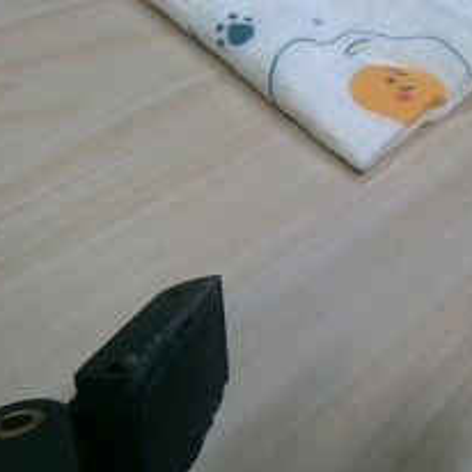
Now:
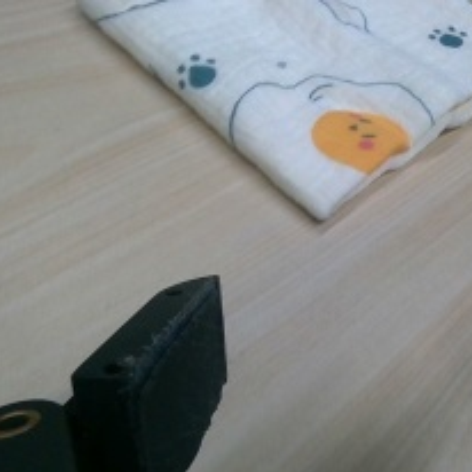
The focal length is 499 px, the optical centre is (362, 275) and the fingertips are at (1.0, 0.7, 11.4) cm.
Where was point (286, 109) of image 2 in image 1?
[323, 64]
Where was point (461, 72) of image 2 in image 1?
out of view
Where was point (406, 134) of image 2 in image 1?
[443, 86]
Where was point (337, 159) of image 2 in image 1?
[376, 111]
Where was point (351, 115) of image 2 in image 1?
[388, 69]
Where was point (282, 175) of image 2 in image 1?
[322, 128]
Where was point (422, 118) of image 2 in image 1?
[459, 70]
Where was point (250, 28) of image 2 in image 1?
out of view
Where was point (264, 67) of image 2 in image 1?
[300, 24]
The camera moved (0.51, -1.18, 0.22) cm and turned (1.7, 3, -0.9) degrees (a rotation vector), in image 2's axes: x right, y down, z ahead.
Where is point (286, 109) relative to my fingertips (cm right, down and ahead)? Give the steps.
Match in image 1: (323, 64)
Lens distortion: small
Without the rotation = (323, 64) rotated by (-1.7, -3, 0.9) degrees = (300, 79)
Parallax in y = 79 - 109 = -30 px
Pixels from centre = 79 - 275 = -196 px
Depth = (focal length * move down - pixels from centre * move ahead) / parallax = (499 * (-1.18) - (-196) * 0.22) / (-30) = (-588.82 - (-43.12)) / (-30) = -545.7 / (-30) = 18.2 cm
Right of the camera = (x - centre x) * depth / focal length = (286 - 362) * 18.2 / 499 = -2.8 cm
Down from the camera = (y - centre y) * depth / focal length = (109 - 275) * 18.2 / 499 = -6.1 cm
From the fingertips = (right, down, depth) - fingertips = (-2.8, -6.1, 18.2) - (1.0, 0.7, 11.4) = (-3.8, -6.8, 6.8) cm
Between the fingers? no
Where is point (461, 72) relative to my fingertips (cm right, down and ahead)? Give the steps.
Match in image 1: out of view, so can't triangulate
Estimated depth ~ 21.5 cm
Right of the camera = (x - centre x) * depth / focal length = (461 - 362) * 21.5 / 499 = 4.3 cm
Down from the camera = (y - centre y) * depth / focal length = (72 - 275) * 21.5 / 499 = -8.7 cm
From the fingertips = (right, down, depth) - fingertips = (4.3, -8.7, 21.5) - (1.0, 0.7, 11.4) = (3.3, -9.4, 10.1) cm
Between the fingers? no
